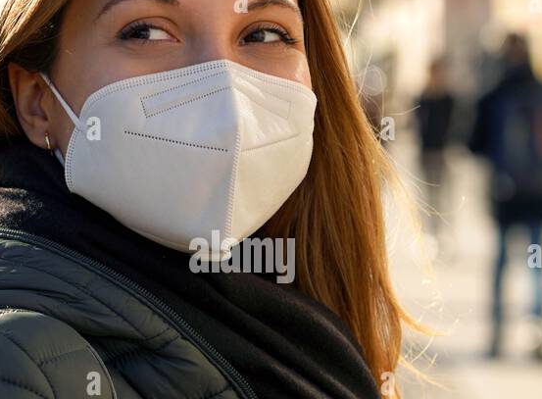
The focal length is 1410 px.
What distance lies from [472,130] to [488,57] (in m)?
17.7

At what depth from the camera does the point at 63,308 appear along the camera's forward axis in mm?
1327

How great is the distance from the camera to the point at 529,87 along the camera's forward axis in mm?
8613

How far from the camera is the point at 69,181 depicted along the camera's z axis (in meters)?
1.63

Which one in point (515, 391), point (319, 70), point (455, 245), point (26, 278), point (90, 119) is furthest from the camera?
point (455, 245)

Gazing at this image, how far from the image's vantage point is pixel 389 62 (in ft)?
175

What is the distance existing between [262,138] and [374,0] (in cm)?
5729

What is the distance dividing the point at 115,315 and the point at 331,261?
659mm

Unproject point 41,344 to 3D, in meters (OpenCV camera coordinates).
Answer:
(-0.20, 0.13, 1.25)

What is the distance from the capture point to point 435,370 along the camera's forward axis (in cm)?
829

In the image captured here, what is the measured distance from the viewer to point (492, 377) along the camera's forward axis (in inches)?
316

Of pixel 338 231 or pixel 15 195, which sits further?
pixel 338 231

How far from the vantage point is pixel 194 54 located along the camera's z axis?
169cm

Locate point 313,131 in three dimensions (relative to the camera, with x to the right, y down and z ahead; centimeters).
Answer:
(6, -9, 197)

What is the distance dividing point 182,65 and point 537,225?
7078mm

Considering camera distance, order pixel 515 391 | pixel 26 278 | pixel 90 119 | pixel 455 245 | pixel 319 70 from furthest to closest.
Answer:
1. pixel 455 245
2. pixel 515 391
3. pixel 319 70
4. pixel 90 119
5. pixel 26 278

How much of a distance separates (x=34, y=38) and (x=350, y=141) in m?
0.50

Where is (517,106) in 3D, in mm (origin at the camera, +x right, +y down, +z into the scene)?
(1464, -551, 8516)

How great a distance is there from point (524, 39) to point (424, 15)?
123ft

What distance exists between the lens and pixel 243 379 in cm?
146

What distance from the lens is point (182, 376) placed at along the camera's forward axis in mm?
1397

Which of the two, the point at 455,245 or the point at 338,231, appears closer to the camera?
the point at 338,231

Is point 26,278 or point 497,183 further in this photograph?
point 497,183
